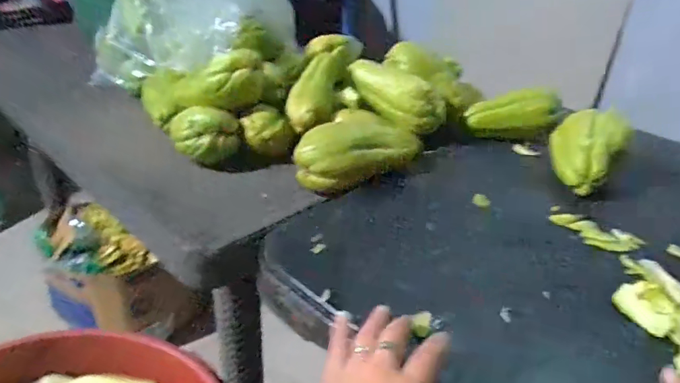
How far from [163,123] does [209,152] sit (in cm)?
15.1

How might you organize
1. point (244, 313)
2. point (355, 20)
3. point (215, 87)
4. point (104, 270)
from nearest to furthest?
point (215, 87), point (244, 313), point (104, 270), point (355, 20)

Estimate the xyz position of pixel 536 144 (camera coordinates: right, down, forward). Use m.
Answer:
(0.311, -0.074, 0.760)

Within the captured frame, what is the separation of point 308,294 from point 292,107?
0.323 meters

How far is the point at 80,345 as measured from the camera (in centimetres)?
73.3

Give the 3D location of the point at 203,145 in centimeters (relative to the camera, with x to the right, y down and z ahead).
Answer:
(-18.7, -6.2, 65.9)

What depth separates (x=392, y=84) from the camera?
711 millimetres

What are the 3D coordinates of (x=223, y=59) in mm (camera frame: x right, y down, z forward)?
(-157, -177, 647)

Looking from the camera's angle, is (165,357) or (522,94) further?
(165,357)

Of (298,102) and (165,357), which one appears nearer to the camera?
(298,102)

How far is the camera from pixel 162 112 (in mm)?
762

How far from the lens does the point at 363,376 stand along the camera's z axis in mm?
322

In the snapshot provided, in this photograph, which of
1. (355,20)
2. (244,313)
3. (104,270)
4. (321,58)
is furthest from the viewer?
(355,20)

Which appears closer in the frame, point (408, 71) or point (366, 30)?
point (408, 71)

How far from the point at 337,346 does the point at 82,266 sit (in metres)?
0.981

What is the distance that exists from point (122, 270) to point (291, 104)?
0.732 m

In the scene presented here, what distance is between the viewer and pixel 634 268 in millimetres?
513

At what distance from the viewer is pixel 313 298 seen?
1.471 ft

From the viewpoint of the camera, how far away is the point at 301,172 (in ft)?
2.062

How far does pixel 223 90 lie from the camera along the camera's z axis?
65.8 centimetres

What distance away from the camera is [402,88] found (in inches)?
27.73

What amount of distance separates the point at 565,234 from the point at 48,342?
72.0 cm

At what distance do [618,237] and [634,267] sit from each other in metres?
0.055
